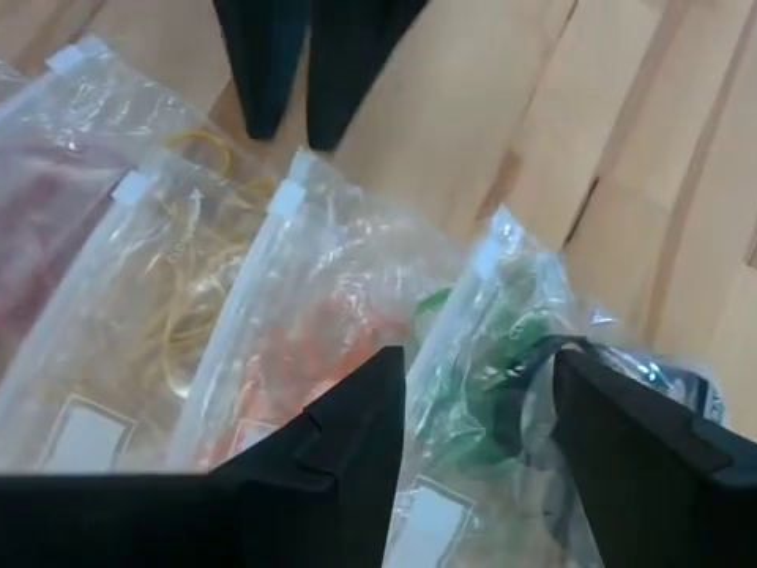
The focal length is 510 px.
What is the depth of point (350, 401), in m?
0.078
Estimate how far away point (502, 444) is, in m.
0.218
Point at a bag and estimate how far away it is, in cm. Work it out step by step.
Location: (85, 404)
Edge pixels: (50, 301), (189, 379)
Size in pixels = sqrt((189 - 50)**2 + (379 - 301)**2) = 159 px
True size ~ 6.0 cm
Distance = focal length * true size / size in pixels = 510 * 6.0 / 159 = 19.2 cm
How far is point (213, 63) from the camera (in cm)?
24.4
